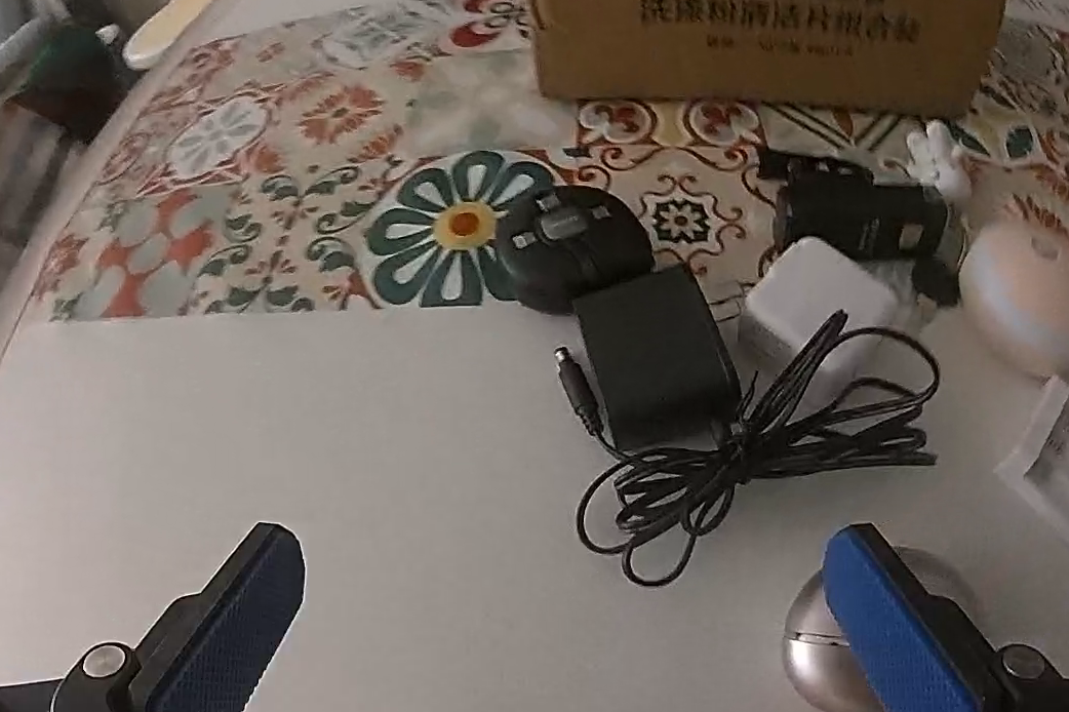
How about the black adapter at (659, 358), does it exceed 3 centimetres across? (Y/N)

Y

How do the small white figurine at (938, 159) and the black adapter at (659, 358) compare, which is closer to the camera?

black adapter

